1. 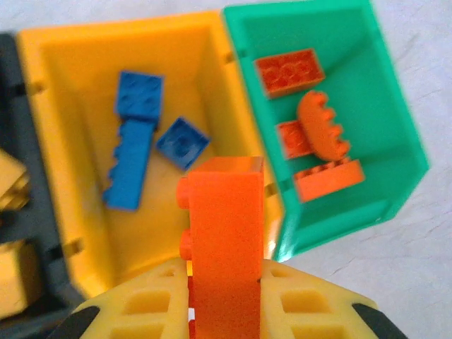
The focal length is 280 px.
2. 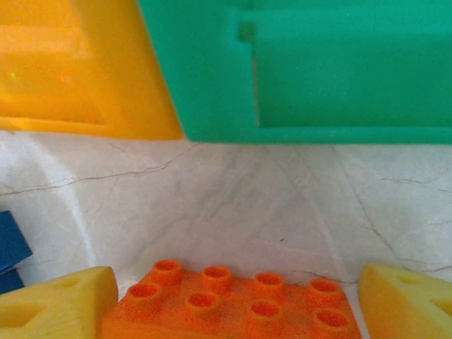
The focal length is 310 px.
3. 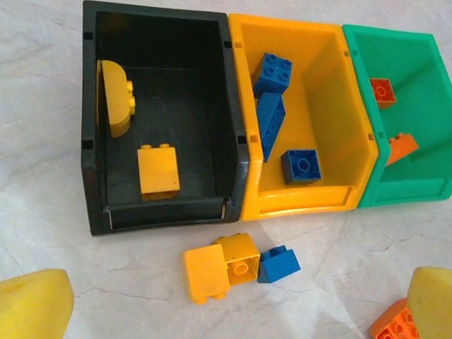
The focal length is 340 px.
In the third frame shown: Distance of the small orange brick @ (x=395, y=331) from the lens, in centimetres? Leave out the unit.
31.1

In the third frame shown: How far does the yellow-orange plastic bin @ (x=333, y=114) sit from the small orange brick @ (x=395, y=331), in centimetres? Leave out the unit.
21.4

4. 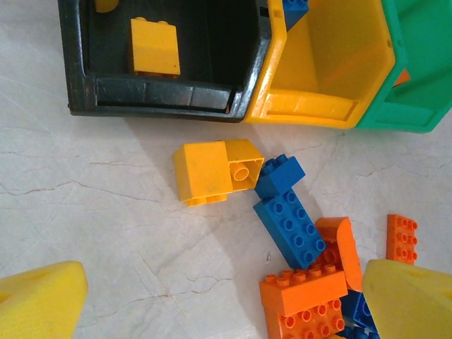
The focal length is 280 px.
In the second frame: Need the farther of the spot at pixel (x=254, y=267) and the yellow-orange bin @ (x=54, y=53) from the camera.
spot at pixel (x=254, y=267)

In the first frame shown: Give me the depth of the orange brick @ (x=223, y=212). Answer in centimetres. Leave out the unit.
6.8

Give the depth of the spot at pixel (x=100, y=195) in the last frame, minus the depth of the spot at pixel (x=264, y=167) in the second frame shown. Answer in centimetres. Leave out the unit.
9.5

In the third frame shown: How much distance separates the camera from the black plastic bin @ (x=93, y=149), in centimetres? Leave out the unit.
23.2

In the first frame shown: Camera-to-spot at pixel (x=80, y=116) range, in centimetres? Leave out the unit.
20.6

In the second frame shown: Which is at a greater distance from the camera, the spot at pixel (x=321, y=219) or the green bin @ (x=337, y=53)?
spot at pixel (x=321, y=219)

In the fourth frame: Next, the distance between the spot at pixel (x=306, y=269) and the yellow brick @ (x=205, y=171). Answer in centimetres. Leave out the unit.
12.4

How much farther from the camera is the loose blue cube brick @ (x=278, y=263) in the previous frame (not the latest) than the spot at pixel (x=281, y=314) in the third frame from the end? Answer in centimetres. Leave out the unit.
21.5

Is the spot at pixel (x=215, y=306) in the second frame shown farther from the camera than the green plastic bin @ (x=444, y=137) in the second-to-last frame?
nope

